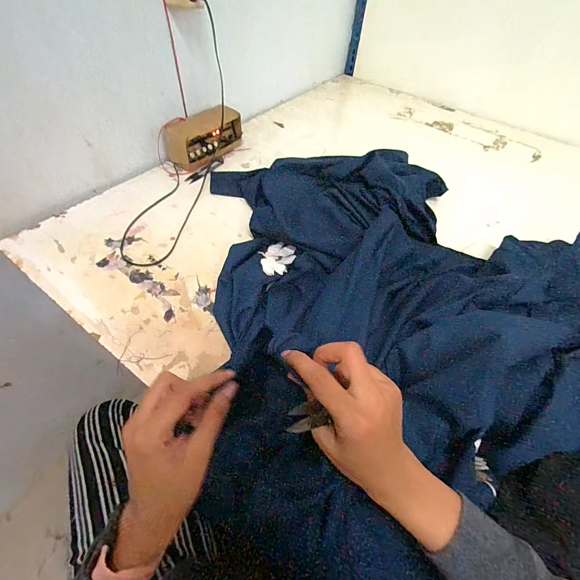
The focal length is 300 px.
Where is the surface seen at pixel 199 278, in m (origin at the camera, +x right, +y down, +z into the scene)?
(-0.156, -0.020, 0.510)

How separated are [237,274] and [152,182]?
33.1 centimetres

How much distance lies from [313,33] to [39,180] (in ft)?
2.928

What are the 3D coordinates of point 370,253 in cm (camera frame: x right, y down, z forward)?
(13.6, -6.1, 50.5)

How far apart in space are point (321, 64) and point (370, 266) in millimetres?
897

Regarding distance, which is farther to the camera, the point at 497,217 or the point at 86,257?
the point at 497,217

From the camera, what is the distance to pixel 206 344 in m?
0.439

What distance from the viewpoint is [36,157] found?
1.671 ft

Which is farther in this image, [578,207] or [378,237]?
[578,207]

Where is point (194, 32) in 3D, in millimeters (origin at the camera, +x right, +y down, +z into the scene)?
(-196, -529, 613)

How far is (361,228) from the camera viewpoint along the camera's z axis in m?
0.540

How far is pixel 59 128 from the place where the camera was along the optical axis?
51.8 cm

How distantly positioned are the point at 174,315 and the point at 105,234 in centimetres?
22.4

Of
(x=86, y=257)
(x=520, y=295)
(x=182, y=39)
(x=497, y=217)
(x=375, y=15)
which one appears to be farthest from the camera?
(x=375, y=15)

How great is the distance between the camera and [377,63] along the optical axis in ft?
3.464

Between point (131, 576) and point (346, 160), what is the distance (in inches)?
27.59

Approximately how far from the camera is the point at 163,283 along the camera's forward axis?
497 mm

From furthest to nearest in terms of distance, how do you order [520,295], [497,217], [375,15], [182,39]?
[375,15]
[497,217]
[182,39]
[520,295]

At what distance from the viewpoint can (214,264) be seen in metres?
0.528

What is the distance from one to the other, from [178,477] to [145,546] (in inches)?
2.35

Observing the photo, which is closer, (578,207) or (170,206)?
(170,206)

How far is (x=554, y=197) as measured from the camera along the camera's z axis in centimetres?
74.2

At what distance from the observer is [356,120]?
2.941ft
